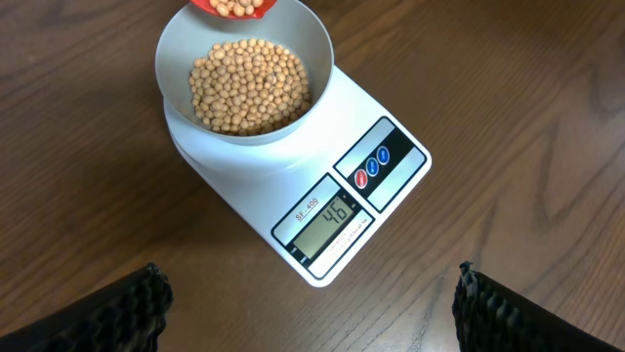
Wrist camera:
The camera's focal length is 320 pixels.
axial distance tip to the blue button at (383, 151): 0.184 metres
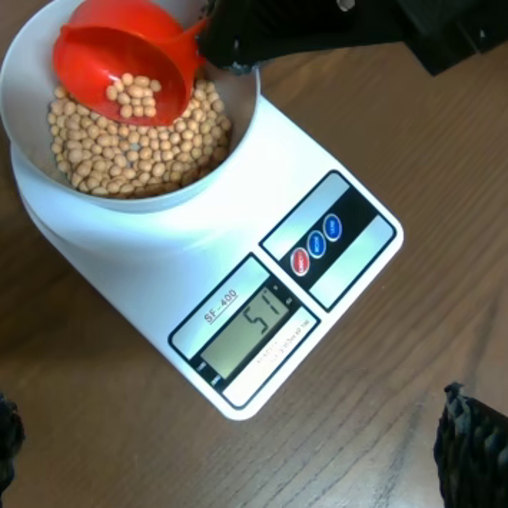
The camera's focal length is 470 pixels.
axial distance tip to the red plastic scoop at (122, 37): 0.155 metres
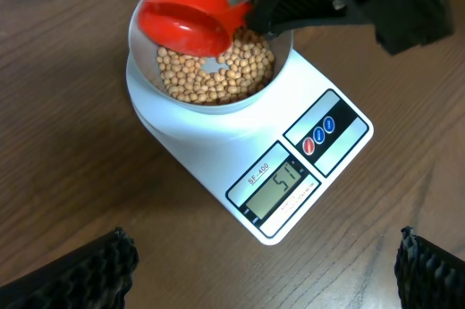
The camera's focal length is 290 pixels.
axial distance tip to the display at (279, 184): 0.143 metres
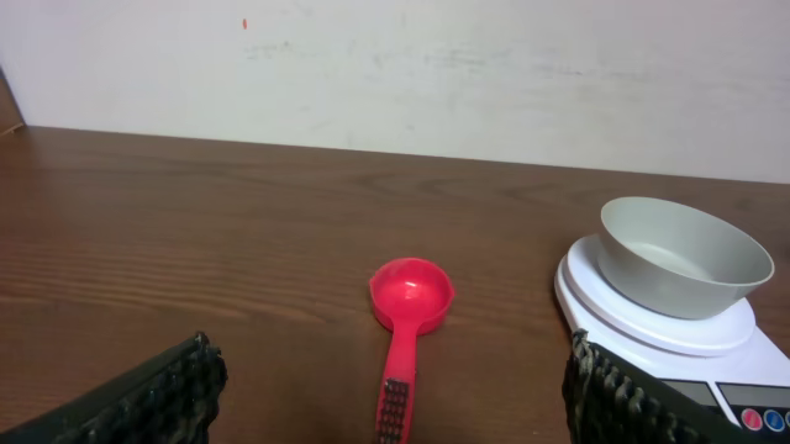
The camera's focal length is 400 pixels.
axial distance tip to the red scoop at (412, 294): 0.204 metres
